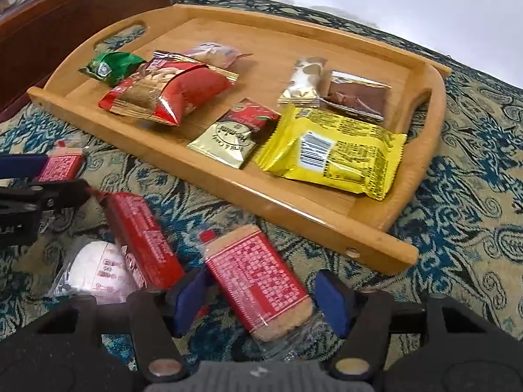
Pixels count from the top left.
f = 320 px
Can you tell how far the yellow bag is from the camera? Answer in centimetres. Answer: 18.6 cm
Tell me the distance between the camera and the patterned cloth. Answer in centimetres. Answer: 19.1 cm
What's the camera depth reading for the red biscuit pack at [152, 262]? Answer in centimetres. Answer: 15.5 cm
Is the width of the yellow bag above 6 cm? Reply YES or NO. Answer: YES
